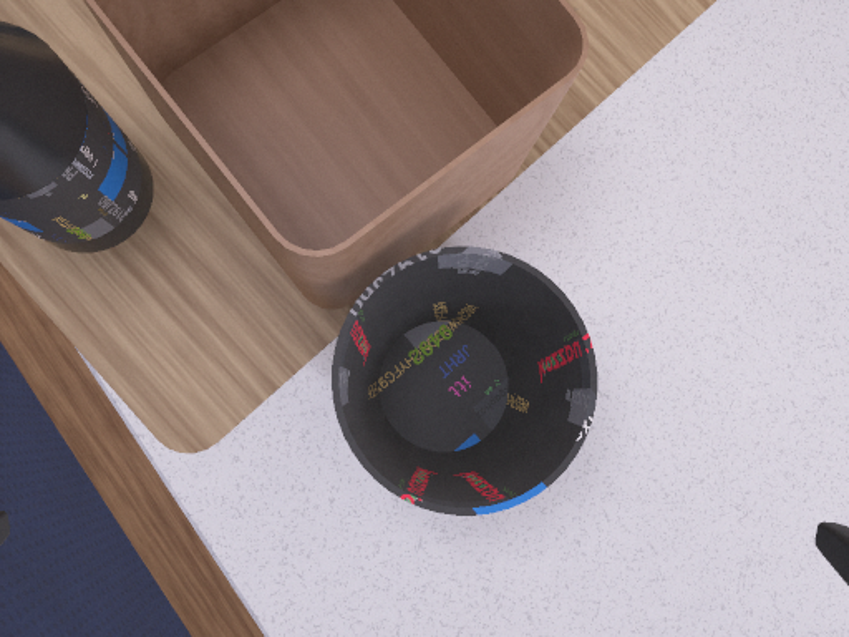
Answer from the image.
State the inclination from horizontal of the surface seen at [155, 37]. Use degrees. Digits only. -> 90
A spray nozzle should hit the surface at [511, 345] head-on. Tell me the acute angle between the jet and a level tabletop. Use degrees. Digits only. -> 14
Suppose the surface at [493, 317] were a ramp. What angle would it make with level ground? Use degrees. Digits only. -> 77
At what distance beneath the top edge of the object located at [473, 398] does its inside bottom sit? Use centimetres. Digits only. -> 5.9
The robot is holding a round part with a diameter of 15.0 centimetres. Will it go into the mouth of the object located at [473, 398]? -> No
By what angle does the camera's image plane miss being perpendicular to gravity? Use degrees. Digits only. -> 10
